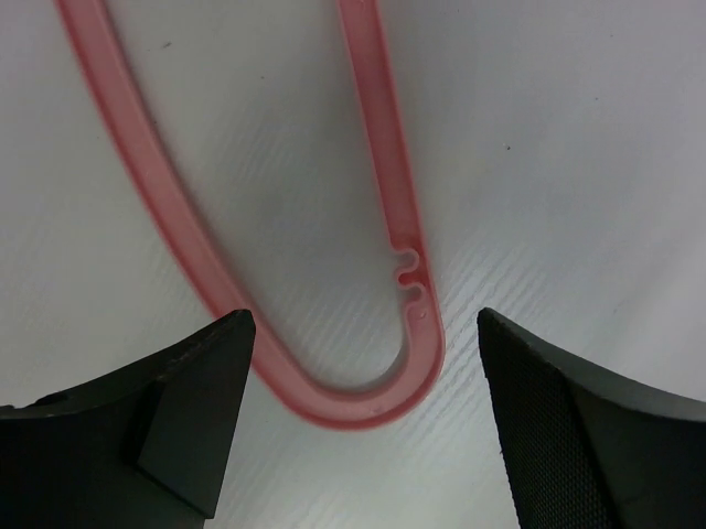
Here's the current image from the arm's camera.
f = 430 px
How far do I shift left or right to line up with the pink hook @ [342, 410]? Reply in plain English.
=> 0.008 m to the left, approximately.
please estimate depth for the pink hook @ [342, 410]
Reply in plain English.
=> Somewhere near 0.192 m.
